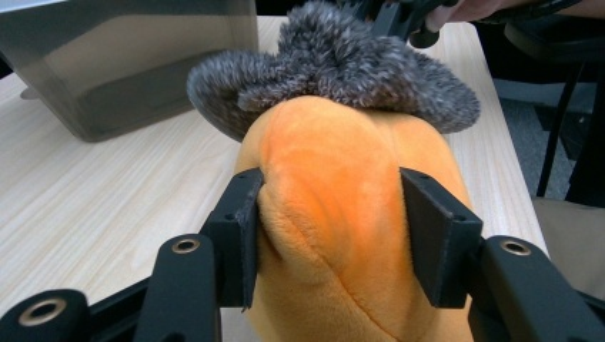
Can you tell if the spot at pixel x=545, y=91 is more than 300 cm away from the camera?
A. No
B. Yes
A
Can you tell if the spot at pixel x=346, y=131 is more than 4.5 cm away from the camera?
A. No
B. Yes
B
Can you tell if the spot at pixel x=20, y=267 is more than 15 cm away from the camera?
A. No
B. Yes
B
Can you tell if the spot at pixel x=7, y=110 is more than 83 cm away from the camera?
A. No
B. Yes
A
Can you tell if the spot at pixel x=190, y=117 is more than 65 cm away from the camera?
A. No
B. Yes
A
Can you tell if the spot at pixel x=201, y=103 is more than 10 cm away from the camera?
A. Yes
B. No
A
